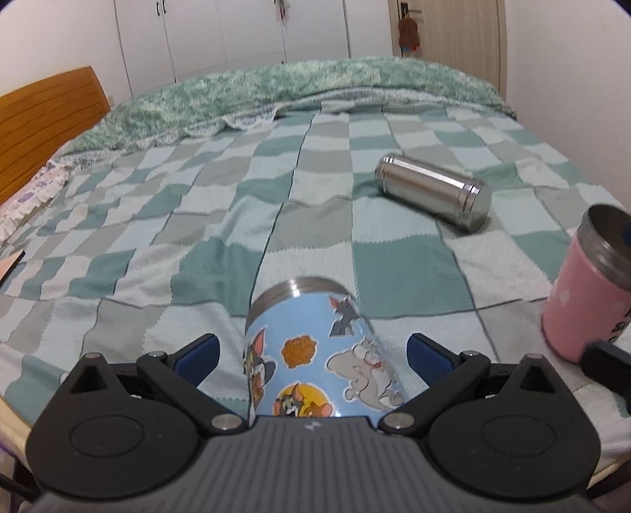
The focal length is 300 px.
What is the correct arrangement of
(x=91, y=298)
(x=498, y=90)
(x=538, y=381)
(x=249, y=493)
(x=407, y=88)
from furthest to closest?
(x=498, y=90) → (x=407, y=88) → (x=91, y=298) → (x=538, y=381) → (x=249, y=493)

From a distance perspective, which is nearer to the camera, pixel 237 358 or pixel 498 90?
pixel 237 358

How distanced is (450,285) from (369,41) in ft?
6.51

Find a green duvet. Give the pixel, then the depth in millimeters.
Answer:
(299,91), 793 millimeters

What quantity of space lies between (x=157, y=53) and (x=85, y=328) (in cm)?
226.3

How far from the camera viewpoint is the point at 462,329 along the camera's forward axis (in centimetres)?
20.9

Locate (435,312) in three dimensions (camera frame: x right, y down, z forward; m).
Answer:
(0.099, 0.040, 0.226)

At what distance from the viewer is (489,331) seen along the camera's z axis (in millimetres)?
203

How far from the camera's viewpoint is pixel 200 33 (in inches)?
57.84

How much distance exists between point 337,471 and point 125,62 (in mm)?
2643

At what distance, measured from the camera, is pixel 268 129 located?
2.319ft

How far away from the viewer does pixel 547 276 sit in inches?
9.15

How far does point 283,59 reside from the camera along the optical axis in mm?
1630

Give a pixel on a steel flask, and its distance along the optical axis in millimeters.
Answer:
[434, 191], 317 millimeters

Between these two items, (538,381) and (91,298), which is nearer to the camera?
(538,381)

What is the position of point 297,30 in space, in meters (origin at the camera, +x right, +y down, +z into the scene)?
(-0.111, -1.534, 1.494)

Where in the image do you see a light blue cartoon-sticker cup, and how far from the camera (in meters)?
[315, 355], 0.122 meters

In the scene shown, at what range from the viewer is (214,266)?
285 mm

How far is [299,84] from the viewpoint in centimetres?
80.1

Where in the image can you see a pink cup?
(583, 292)

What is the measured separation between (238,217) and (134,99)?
108.9 cm
